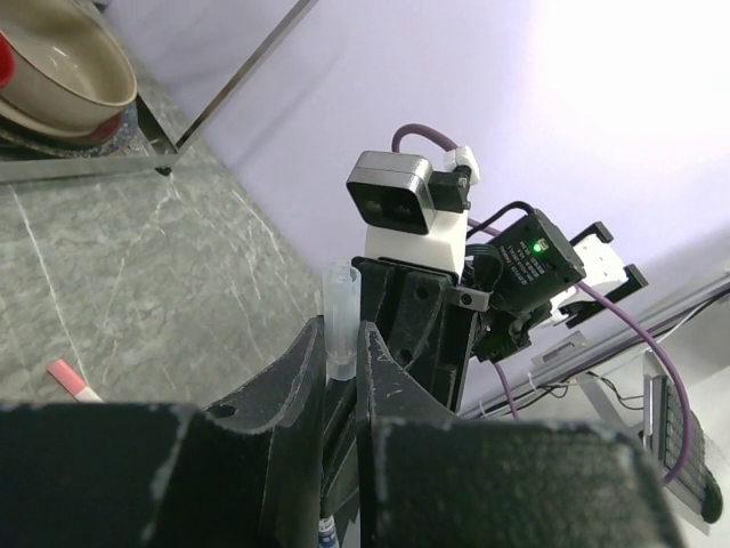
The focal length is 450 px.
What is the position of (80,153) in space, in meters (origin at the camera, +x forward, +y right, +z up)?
(0.461, -0.295, 0.129)

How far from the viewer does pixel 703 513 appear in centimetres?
78.2

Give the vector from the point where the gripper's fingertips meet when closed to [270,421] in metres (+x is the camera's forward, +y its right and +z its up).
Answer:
(-0.080, -0.008, -0.005)

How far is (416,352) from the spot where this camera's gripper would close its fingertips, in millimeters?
82

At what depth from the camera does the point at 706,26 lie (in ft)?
2.051

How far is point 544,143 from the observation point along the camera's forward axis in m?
0.713

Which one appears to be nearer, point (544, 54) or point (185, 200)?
point (185, 200)

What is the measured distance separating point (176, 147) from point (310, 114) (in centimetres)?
26.1

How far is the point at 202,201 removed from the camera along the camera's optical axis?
659mm

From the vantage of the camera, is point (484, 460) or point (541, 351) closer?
point (484, 460)

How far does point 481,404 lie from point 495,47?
63.1 centimetres

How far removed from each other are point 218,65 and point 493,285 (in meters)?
0.706

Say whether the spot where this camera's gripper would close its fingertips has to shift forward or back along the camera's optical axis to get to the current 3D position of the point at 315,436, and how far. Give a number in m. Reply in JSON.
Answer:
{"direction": "back", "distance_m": 0.039}

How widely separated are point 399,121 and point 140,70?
17.68 inches

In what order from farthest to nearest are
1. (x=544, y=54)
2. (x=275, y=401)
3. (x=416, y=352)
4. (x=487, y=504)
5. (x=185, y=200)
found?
(x=544, y=54)
(x=185, y=200)
(x=416, y=352)
(x=275, y=401)
(x=487, y=504)

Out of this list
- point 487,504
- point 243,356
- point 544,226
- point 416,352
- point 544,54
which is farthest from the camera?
point 544,54

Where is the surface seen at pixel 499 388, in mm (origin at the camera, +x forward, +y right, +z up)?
(860, 262, -215)

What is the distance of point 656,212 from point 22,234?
84.3 centimetres

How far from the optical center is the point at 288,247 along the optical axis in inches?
31.09

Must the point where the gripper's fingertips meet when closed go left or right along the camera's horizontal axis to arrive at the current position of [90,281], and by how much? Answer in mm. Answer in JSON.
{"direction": "left", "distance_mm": 256}

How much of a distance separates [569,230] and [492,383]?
323mm

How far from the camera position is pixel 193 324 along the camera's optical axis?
500mm

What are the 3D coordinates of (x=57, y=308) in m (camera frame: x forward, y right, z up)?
(0.383, -0.265, -0.027)

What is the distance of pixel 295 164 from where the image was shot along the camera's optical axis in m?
0.807

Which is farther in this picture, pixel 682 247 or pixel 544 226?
pixel 682 247

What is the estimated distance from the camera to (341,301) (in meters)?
0.144

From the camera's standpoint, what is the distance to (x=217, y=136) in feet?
2.691
